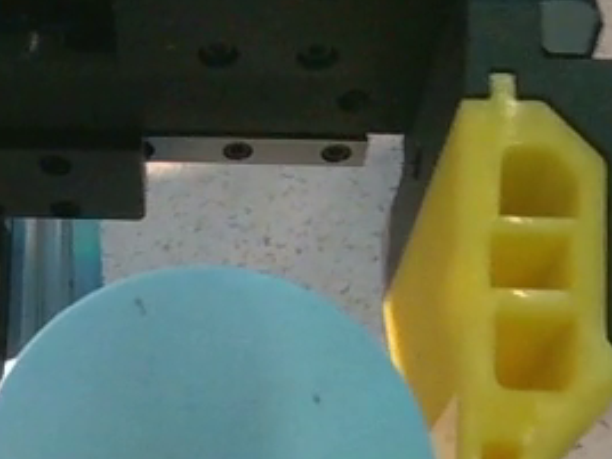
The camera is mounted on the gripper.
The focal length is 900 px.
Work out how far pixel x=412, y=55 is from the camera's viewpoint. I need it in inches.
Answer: About 6.0 in
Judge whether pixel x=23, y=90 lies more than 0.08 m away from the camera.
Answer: Yes
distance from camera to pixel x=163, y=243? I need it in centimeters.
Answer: About 46.0 cm
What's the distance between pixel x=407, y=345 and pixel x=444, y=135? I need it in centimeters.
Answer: About 3.2 cm
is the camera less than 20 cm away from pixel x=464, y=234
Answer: Yes
